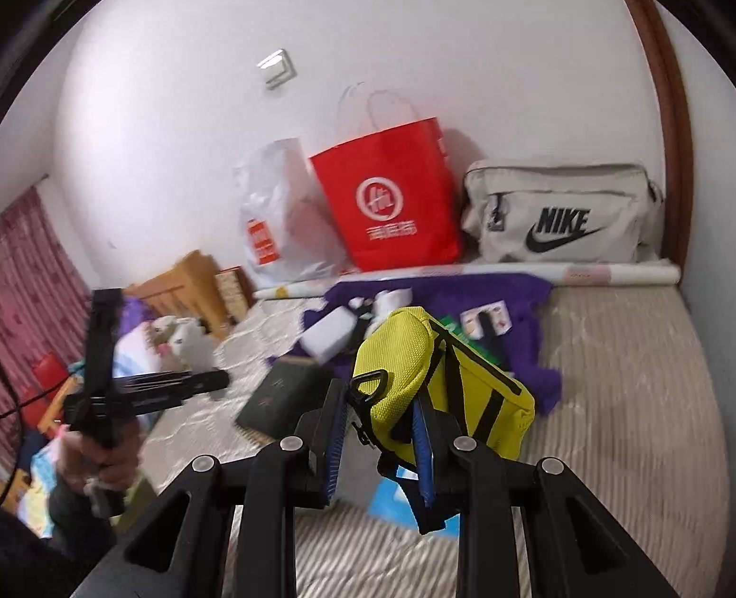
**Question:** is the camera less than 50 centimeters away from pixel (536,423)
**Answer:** yes

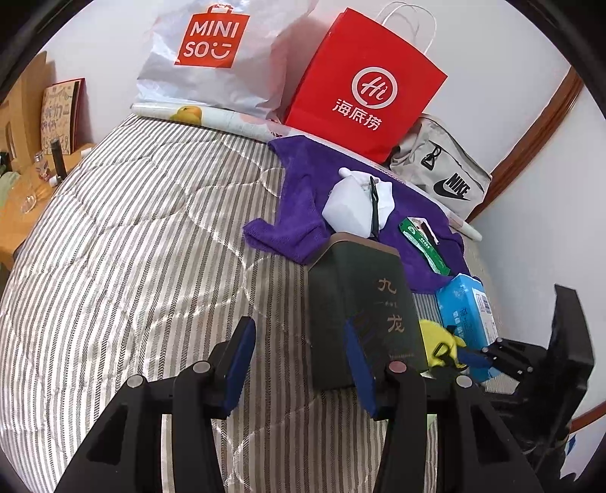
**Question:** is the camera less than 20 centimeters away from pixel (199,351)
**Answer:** yes

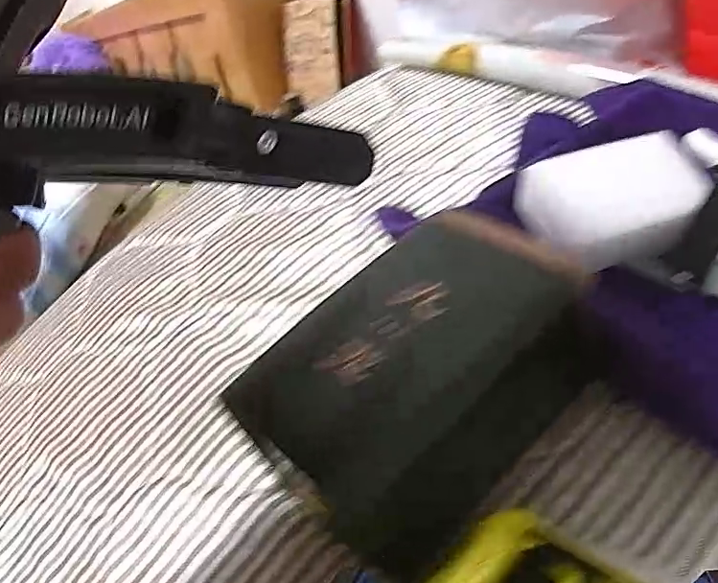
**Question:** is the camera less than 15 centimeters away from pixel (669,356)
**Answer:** no

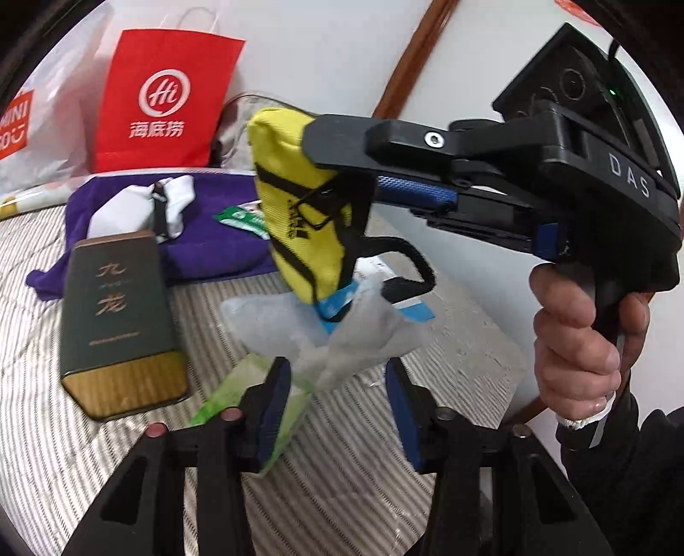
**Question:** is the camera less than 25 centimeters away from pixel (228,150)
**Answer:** no

